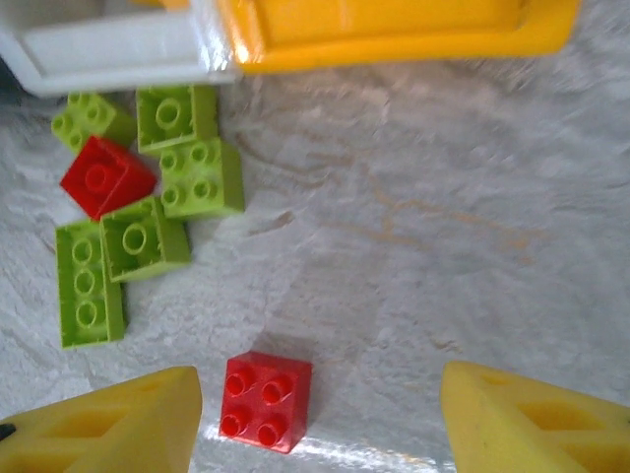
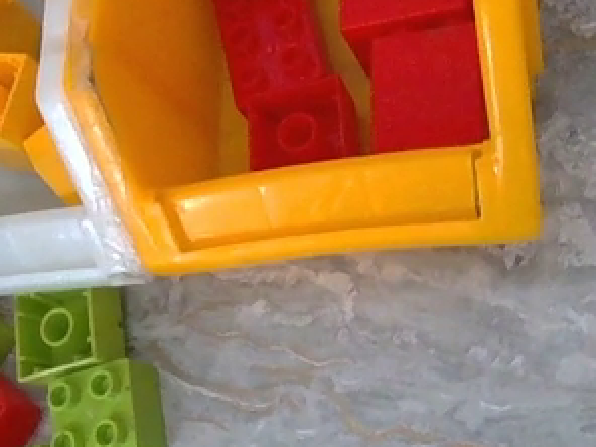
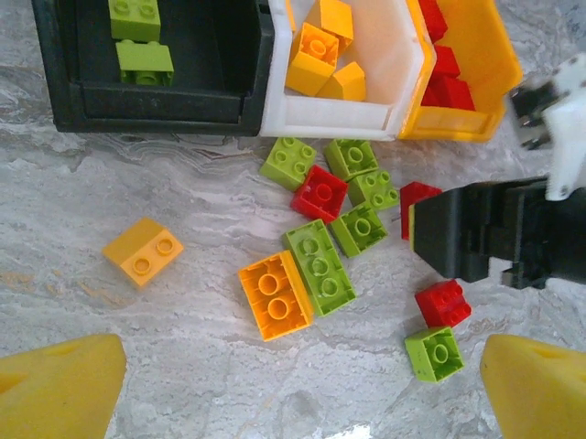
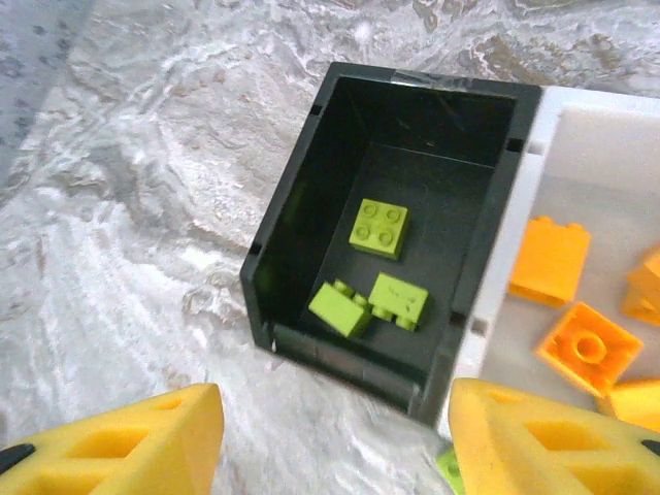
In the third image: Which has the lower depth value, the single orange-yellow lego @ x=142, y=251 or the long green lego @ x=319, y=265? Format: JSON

{"value": "single orange-yellow lego"}

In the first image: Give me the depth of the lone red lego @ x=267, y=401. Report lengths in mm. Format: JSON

{"value_mm": 147}

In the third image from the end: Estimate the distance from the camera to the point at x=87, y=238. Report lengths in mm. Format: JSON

{"value_mm": 247}

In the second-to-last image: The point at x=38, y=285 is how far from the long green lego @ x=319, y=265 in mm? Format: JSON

{"value_mm": 171}

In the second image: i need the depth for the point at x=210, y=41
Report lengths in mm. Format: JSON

{"value_mm": 287}

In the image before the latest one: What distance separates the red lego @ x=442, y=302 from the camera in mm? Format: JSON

{"value_mm": 279}

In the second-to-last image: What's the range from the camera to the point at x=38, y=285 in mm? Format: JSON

{"value_mm": 195}

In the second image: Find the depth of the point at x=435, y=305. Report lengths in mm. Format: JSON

{"value_mm": 242}

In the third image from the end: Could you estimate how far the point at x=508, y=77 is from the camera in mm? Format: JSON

{"value_mm": 188}

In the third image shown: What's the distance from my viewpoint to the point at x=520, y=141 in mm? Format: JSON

{"value_mm": 218}

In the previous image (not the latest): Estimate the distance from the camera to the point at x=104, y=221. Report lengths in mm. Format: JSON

{"value_mm": 218}

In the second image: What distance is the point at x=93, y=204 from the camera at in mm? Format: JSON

{"value_mm": 236}

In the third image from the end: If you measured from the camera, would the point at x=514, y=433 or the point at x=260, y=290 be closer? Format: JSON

{"value": "point at x=514, y=433"}

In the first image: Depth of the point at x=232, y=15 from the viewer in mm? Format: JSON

{"value_mm": 141}

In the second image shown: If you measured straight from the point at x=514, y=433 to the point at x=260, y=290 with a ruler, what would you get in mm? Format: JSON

{"value_mm": 93}

